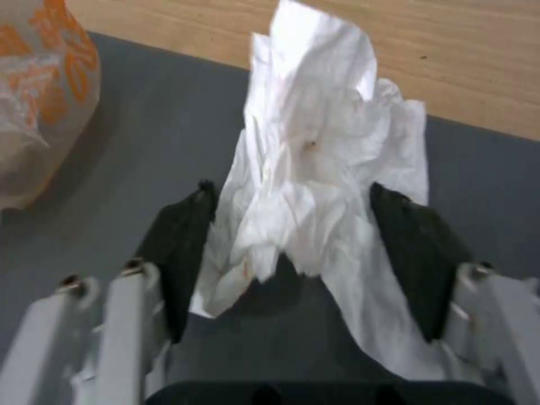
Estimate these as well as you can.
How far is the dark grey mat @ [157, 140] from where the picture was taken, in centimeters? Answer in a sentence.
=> The range from the camera to the dark grey mat @ [157, 140] is 13 centimeters.
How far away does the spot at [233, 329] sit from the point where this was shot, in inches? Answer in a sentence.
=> Seen from the camera, the spot at [233, 329] lies at a depth of 4 inches.
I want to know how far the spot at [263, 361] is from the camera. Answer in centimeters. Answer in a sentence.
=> The range from the camera to the spot at [263, 361] is 10 centimeters.
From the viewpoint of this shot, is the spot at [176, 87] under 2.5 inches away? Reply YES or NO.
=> NO.
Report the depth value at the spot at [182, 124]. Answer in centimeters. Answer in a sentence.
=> The range from the camera to the spot at [182, 124] is 14 centimeters.
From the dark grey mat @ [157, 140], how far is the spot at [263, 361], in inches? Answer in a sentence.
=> From the dark grey mat @ [157, 140] to the spot at [263, 361] it is 4 inches.
